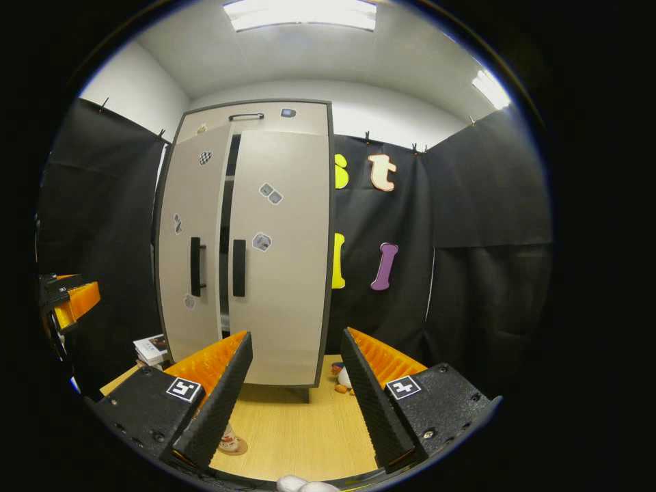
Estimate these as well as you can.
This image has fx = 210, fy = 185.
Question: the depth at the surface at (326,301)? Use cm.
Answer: 50.6 centimetres

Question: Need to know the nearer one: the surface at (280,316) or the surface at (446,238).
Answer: the surface at (280,316)

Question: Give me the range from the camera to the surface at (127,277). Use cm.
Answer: 70.8 centimetres

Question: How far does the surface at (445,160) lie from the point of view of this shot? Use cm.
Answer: 108.8 centimetres

